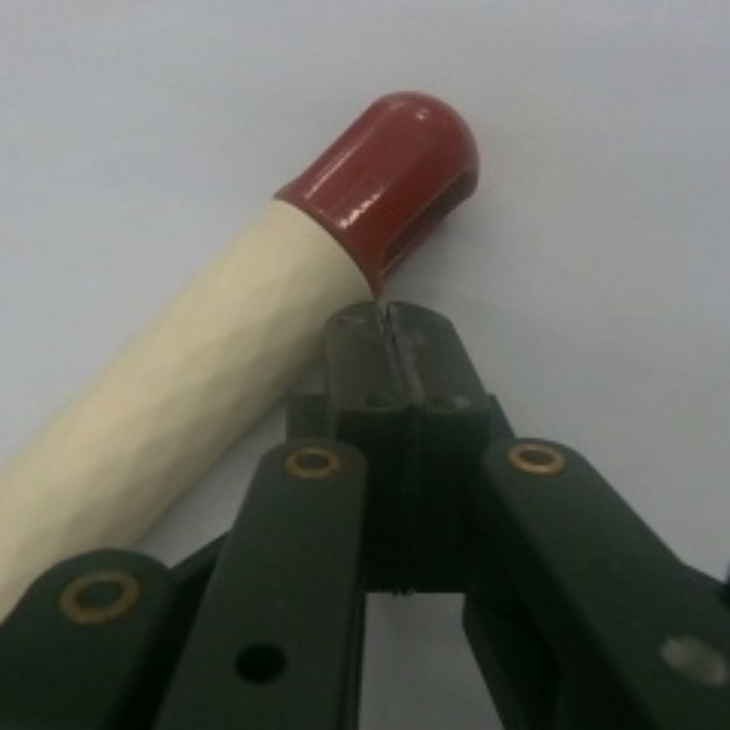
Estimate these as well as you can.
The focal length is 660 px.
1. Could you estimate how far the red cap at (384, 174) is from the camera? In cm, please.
Somewhere near 11.0 cm.
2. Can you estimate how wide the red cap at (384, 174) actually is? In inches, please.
roughly 1.2 in
